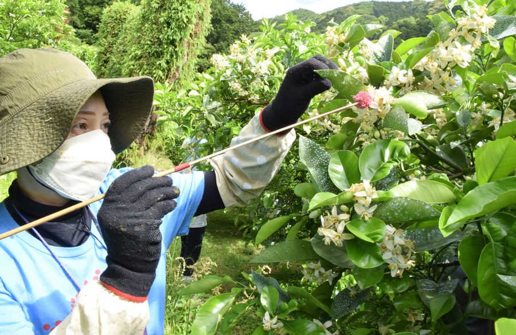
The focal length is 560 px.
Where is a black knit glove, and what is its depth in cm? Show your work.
Position in the image: (135, 231)
Endpoints: (124, 297), (144, 166)
Apparent size = √((144 - 124)² + (297 - 166)²) = 133 px
Physical size ≈ 18.2 cm
Distance = focal length × physical size / apparent size = 560 × 18.2 / 133 = 76.6 cm
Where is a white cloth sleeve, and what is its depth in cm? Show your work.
Position in the image: (249, 164)
Endpoints: (222, 199), (292, 129)
Apparent size = √((292 - 222)² + (199 - 129)²) = 99 px
Physical size ≈ 17.5 cm
Distance = focal length × physical size / apparent size = 560 × 17.5 / 99 = 99.0 cm
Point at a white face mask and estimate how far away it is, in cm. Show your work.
Position in the image: (76, 166)
Endpoints: (44, 184), (110, 145)
Apparent size = √((110 - 44)² + (184 - 145)²) = 77 px
Physical size ≈ 12.1 cm
Distance = focal length × physical size / apparent size = 560 × 12.1 / 77 = 88.0 cm
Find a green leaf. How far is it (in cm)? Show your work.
Position in the image: (286, 252)
Endpoints: (251, 260), (312, 249)
Apparent size = √((312 - 251)² + (260 - 249)²) = 62 px
Physical size ≈ 9.1 cm
Distance = focal length × physical size / apparent size = 560 × 9.1 / 62 = 82.2 cm
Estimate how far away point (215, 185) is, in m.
1.04
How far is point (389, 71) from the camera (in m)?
0.84
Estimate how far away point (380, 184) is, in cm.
76.1
